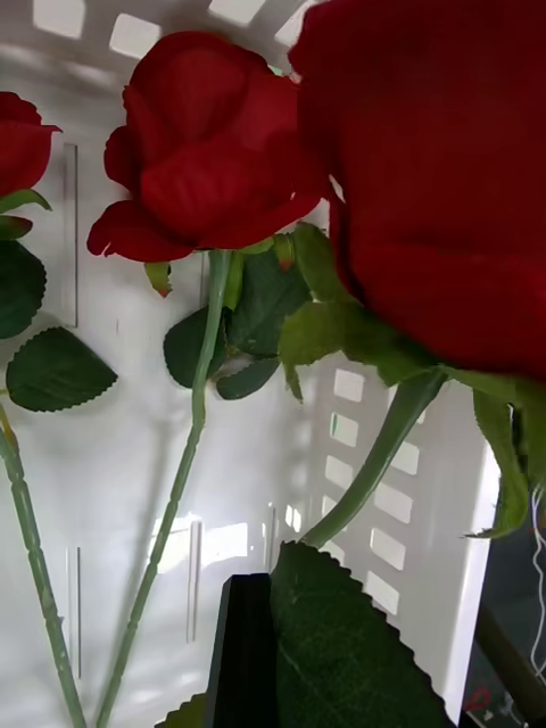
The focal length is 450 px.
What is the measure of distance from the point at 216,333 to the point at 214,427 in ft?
0.18

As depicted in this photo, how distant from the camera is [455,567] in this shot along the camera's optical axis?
194 millimetres

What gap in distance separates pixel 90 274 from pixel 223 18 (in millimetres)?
107

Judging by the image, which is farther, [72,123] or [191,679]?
[191,679]

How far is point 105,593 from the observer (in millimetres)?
220

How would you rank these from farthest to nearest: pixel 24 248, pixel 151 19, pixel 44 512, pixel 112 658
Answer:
pixel 112 658 > pixel 44 512 > pixel 24 248 > pixel 151 19

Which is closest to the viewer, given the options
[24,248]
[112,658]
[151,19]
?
[151,19]

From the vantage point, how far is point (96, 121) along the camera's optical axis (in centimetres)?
18.0

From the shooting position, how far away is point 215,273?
0.658 feet

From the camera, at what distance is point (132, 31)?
0.509 feet

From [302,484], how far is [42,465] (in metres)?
0.14

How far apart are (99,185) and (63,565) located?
0.566 ft

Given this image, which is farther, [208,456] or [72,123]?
[208,456]

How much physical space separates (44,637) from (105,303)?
6.33 inches

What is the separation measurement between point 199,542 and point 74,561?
6.3 centimetres

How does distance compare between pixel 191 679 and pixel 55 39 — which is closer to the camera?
pixel 55 39

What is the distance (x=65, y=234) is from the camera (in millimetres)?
184

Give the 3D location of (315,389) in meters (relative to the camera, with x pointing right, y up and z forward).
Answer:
(0.028, -0.014, 0.254)

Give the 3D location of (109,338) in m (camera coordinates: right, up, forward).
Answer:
(-0.070, 0.012, 0.199)

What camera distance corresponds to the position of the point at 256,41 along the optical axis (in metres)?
0.16

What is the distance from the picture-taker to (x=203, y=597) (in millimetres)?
247

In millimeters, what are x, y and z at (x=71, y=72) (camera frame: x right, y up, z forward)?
(-75, 112, 169)

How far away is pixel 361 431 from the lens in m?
0.23
